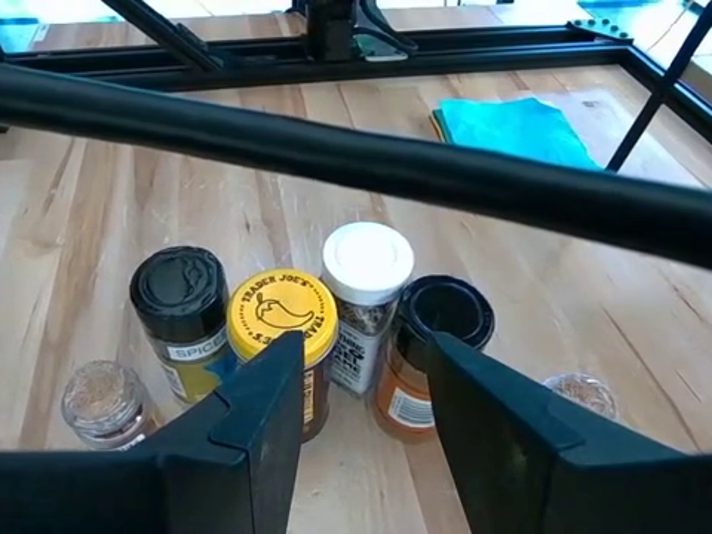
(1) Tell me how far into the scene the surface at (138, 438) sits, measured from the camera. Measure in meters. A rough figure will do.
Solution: Approx. 0.25 meters.
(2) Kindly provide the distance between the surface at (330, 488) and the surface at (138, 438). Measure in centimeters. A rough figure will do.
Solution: Approx. 11 centimeters.
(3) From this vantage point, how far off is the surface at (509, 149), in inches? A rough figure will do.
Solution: Approx. 18 inches.
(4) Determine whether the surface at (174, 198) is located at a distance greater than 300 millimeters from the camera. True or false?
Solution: True.
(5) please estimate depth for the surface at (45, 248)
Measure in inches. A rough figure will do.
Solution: Approx. 14 inches.
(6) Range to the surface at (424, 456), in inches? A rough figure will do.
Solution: Approx. 11 inches.
